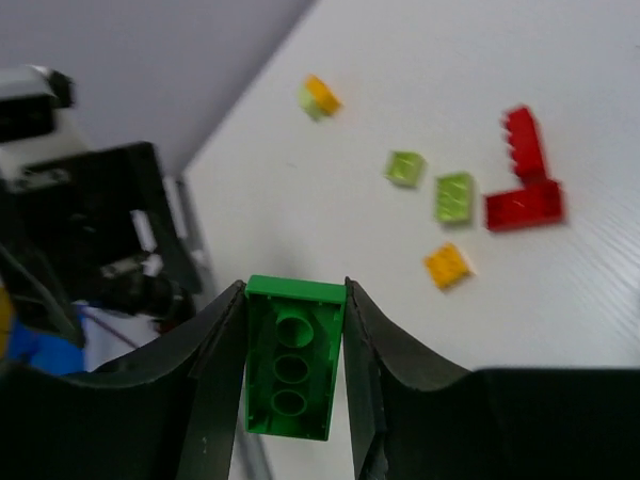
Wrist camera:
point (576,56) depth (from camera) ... 38.4 cm
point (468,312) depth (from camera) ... 37.3 cm
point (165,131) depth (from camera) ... 81.6 cm
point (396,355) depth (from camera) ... 8.2 cm
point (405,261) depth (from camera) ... 43.4 cm
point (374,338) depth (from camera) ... 9.2 cm
